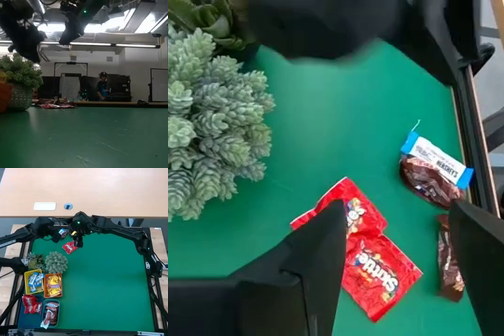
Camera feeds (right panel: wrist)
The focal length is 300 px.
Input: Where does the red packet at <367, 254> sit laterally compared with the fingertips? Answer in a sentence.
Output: I need to move sideways to line up with the red packet at <367, 254>, and the move is 1 cm to the left.
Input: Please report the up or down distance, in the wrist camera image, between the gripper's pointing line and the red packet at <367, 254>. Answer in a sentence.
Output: In the gripper's frame, the red packet at <367, 254> sits relative to its pointing line, up or down, at 15 cm down.
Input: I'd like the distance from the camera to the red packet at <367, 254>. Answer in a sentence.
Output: Relative to the camera, the red packet at <367, 254> sits at a depth of 32 cm.
